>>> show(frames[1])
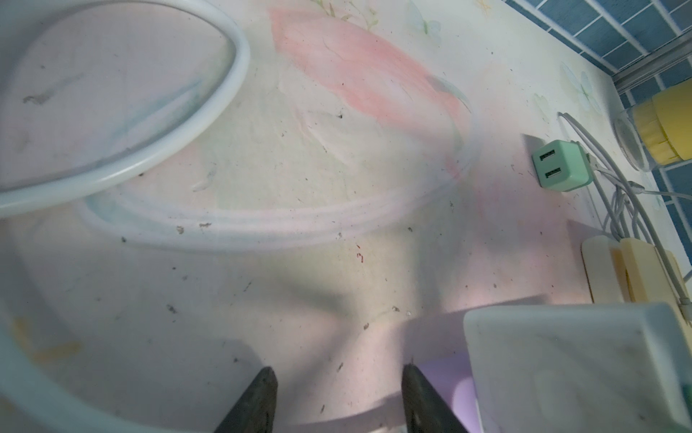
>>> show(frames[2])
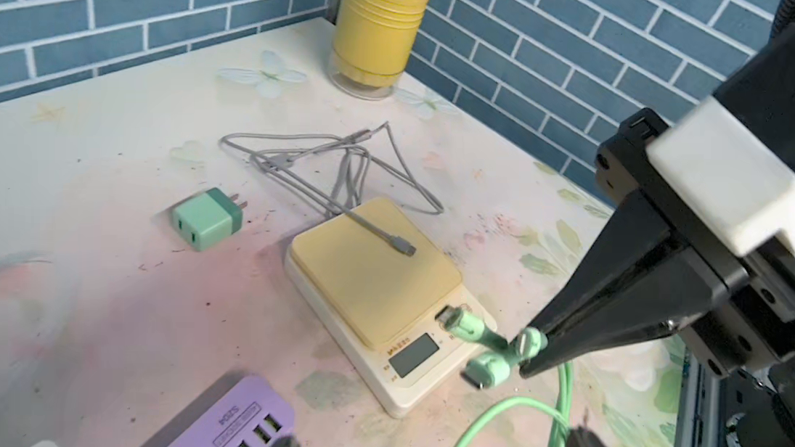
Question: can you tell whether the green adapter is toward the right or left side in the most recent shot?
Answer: left

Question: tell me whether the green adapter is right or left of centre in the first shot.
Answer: right

